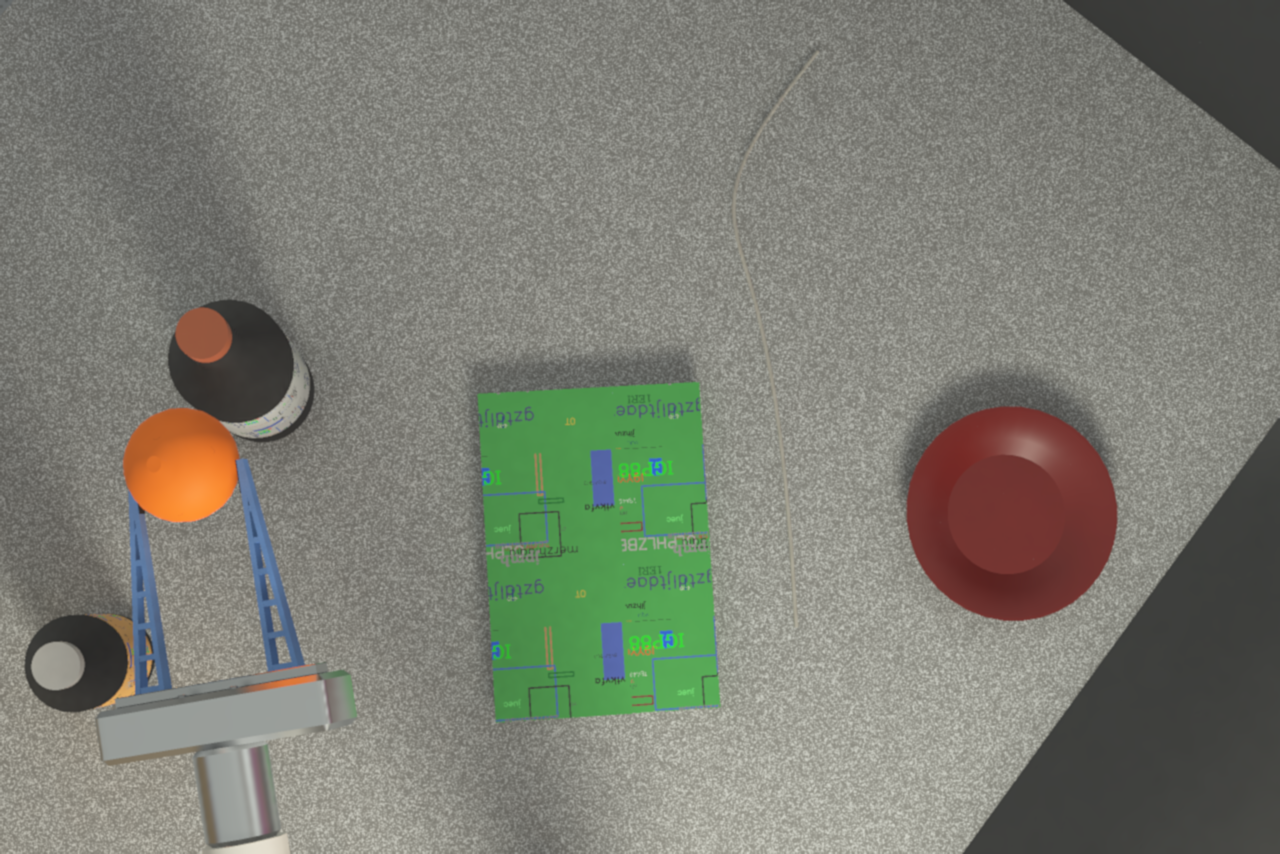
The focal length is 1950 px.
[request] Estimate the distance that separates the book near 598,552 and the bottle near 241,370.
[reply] 0.33 m
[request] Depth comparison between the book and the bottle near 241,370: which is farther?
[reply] the book
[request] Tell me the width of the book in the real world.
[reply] 0.16 m
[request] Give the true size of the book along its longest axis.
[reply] 0.24 m
